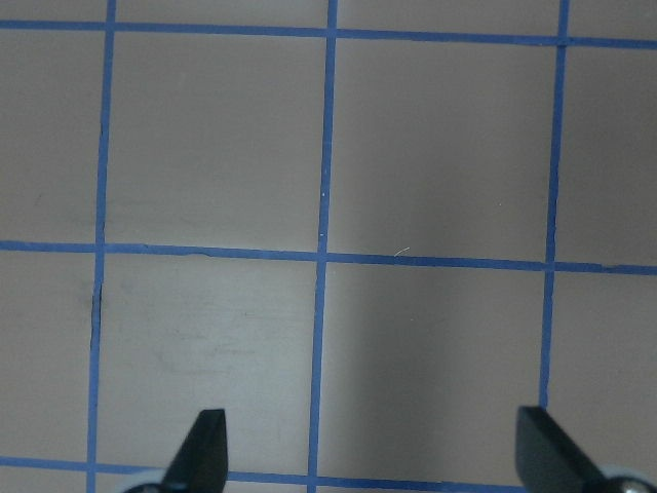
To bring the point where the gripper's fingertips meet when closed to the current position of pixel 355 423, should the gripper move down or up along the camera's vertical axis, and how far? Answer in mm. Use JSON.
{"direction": "down", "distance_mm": 131}

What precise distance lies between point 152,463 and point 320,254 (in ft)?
0.95

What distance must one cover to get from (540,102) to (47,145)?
1.746 ft

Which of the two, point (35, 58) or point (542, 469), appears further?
point (35, 58)

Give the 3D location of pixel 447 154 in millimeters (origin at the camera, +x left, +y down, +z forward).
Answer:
(-121, -97, 504)

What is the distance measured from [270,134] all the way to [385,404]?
0.31 m

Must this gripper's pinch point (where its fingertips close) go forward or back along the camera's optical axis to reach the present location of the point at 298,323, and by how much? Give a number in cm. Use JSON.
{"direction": "forward", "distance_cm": 34.8}

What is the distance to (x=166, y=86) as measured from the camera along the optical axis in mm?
512

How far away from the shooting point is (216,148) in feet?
1.68

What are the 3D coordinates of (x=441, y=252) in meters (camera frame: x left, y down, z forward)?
(-0.116, 0.007, 0.504)

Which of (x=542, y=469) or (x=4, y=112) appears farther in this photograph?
(x=4, y=112)

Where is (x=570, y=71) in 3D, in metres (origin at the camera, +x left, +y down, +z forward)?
(-0.251, -0.184, 0.500)

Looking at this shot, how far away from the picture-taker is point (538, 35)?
50.2 cm

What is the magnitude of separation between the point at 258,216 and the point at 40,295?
0.25m

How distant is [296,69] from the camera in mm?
509

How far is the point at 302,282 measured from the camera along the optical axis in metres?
0.51

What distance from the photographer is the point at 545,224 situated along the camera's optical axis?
501 millimetres

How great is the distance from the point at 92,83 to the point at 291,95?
21.6 cm

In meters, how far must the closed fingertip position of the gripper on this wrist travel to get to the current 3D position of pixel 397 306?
0.35

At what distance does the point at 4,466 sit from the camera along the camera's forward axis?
20.35 inches

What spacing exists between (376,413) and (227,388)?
0.16 m

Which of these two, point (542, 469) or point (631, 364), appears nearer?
point (542, 469)

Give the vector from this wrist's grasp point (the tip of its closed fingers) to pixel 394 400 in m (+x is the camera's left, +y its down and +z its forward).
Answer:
(-0.054, 0.106, 0.345)

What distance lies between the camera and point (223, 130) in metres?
0.51

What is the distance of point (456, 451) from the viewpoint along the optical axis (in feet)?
1.65
